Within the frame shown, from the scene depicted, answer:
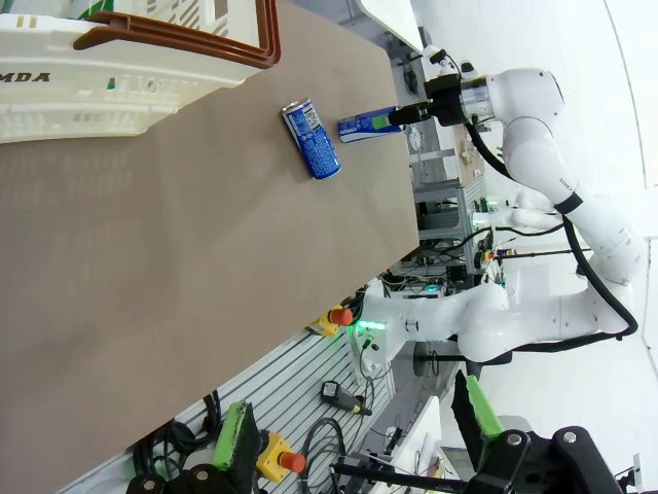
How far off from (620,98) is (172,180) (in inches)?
162.20

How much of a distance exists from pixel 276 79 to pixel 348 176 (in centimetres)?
32.2

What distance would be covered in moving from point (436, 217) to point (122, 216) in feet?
7.836

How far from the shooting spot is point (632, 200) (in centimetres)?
279.9

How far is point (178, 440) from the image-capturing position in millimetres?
505

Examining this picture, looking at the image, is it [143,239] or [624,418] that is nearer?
[143,239]

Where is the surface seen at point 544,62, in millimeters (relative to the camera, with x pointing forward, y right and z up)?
(3015, 2312, 2001)

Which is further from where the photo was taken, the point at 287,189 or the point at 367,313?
the point at 367,313

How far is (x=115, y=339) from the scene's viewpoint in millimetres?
363

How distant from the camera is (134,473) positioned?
425 millimetres

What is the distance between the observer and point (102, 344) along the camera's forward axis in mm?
347

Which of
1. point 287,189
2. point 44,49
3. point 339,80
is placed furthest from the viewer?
point 339,80

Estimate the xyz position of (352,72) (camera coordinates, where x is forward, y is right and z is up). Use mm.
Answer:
(926, 82, 494)

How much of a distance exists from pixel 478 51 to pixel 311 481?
164.20 inches

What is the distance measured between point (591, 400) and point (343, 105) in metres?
3.516

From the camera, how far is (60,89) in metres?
0.196

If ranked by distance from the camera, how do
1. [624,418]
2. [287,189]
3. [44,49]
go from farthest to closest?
[624,418] → [287,189] → [44,49]

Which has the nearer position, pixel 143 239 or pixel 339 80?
pixel 143 239

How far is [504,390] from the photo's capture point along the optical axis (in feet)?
10.625

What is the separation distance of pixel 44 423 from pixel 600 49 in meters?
4.465

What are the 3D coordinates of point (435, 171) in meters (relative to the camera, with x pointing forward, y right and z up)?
(3.548, 1.136, 0.837)

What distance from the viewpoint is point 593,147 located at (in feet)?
9.652

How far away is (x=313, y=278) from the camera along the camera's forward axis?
0.745 m
